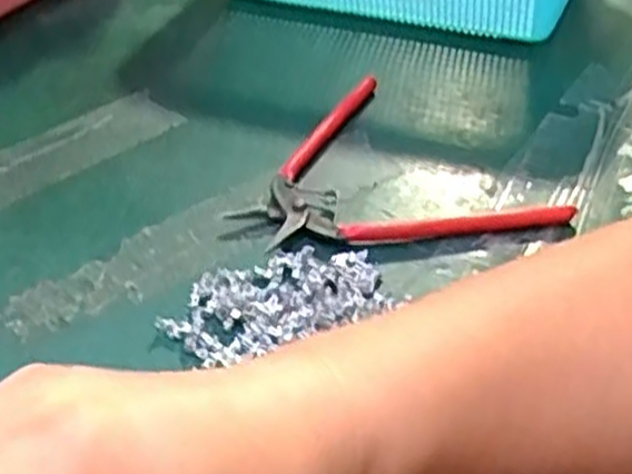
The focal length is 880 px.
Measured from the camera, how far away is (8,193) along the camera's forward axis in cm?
42.1

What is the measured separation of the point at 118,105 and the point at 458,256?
0.213 meters

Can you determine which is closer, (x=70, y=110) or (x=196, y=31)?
(x=70, y=110)

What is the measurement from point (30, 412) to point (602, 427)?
156mm

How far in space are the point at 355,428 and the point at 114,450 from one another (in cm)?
6.5

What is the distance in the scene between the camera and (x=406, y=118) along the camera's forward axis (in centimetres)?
46.7

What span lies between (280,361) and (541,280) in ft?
0.298

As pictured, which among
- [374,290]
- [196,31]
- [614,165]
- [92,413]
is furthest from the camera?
[196,31]

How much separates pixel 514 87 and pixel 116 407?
353 mm

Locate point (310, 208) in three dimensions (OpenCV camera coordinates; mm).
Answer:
(-2, -13, 405)

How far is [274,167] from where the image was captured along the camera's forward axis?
0.433 meters

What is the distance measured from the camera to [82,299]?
0.365m

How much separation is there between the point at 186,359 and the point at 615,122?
0.259m

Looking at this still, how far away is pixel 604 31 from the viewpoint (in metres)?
0.529

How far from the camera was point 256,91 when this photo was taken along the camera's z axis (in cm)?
49.0

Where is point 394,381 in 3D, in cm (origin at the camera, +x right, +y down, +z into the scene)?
(2.0, 3.7, 22.7)

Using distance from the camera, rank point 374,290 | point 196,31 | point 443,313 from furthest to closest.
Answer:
point 196,31 → point 374,290 → point 443,313

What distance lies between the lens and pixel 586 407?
24.3cm

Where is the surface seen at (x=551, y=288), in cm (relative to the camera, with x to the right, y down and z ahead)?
(7.0, 1.5, 26.6)

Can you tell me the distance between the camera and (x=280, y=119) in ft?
1.540

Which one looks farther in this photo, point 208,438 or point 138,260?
point 138,260

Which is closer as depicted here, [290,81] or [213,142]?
[213,142]

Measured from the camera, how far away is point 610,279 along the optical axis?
270mm
